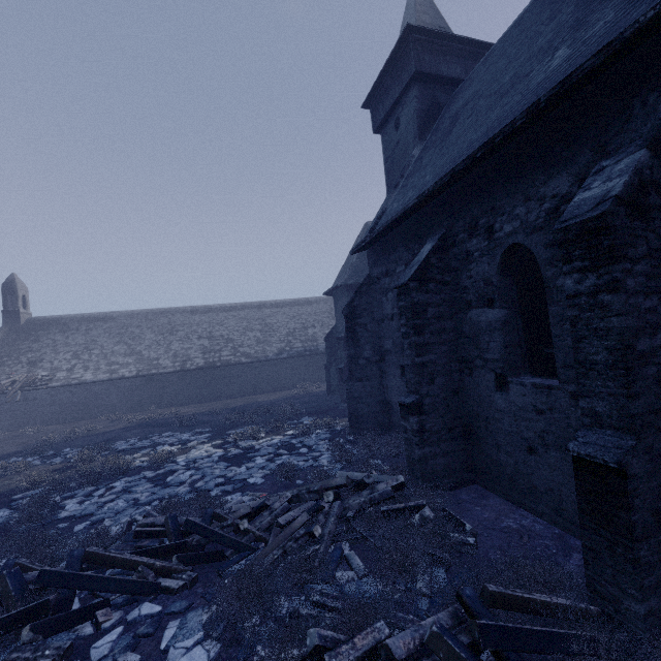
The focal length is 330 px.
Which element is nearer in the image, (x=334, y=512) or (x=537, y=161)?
(x=537, y=161)

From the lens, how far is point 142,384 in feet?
88.0

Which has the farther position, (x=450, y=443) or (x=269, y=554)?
(x=450, y=443)

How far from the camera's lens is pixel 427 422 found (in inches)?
306

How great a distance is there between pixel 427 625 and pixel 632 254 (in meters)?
4.97

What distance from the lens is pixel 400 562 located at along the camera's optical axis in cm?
534

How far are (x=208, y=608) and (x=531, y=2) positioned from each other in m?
16.6

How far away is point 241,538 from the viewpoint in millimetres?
6590

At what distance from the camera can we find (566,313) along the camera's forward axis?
5.49 metres

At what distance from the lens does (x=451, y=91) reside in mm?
13773

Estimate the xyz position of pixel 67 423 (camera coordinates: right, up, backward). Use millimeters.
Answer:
(-19324, -6871, -24297)

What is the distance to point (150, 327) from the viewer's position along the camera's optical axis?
102ft

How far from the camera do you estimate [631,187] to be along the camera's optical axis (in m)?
3.93

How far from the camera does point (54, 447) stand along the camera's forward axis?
17.1m

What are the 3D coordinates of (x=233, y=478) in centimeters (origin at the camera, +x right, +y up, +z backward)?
(-291, -447, -997)

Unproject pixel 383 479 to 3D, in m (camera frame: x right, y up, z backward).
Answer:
(1.28, -3.58, -7.93)

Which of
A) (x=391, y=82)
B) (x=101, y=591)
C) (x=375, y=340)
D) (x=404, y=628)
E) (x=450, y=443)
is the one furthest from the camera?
(x=391, y=82)

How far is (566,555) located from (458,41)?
1736 centimetres

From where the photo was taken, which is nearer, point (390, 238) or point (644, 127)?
point (644, 127)

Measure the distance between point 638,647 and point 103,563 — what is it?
767 centimetres

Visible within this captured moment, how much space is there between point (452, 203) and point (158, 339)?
29.1 m

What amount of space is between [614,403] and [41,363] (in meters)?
34.8

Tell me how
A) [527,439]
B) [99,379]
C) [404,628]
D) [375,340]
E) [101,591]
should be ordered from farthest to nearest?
1. [99,379]
2. [375,340]
3. [527,439]
4. [101,591]
5. [404,628]
